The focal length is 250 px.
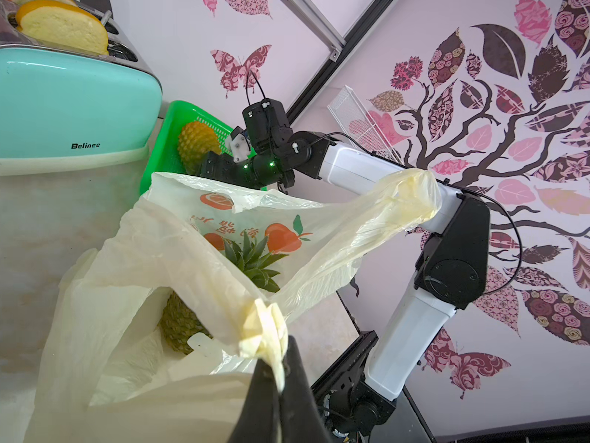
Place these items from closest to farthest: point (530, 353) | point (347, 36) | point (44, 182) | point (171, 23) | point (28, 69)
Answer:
point (28, 69), point (44, 182), point (171, 23), point (530, 353), point (347, 36)

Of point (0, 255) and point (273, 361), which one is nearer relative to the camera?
point (273, 361)

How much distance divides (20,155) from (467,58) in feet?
3.023

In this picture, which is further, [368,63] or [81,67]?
[368,63]

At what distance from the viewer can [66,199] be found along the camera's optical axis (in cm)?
37.1

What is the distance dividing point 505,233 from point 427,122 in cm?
31.5

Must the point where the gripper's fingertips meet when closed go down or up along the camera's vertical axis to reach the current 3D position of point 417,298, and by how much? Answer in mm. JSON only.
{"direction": "down", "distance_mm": 48}

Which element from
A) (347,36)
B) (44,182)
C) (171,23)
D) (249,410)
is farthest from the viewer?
(347,36)

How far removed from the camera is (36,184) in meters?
0.351

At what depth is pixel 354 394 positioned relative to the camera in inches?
16.90

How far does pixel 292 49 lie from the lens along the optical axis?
727 millimetres

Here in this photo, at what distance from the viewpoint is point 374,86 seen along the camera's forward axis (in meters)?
0.767

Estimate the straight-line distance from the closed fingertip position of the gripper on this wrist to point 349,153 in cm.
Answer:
31.7

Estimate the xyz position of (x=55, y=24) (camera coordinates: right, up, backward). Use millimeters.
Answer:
(-306, 234, -281)

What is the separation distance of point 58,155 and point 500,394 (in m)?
1.010

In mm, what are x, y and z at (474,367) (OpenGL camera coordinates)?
(436, -334, -659)

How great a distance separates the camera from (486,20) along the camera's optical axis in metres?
0.611

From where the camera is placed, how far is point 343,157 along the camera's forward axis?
368 millimetres

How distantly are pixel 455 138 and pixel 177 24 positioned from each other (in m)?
0.720

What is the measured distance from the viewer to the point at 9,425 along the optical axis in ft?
0.768

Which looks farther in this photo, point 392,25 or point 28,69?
point 392,25

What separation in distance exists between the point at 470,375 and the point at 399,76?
760 mm

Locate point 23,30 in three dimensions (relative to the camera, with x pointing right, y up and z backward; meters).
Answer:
(-0.327, 0.214, -0.263)

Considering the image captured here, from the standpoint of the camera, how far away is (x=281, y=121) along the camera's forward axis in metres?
0.410

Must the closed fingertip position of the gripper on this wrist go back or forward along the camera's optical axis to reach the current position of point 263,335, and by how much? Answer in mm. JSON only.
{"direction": "back", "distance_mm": 17}

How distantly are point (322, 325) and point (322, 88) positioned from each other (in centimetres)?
72.0

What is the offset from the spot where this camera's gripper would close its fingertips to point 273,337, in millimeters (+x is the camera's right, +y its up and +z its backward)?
(1, 12, 15)
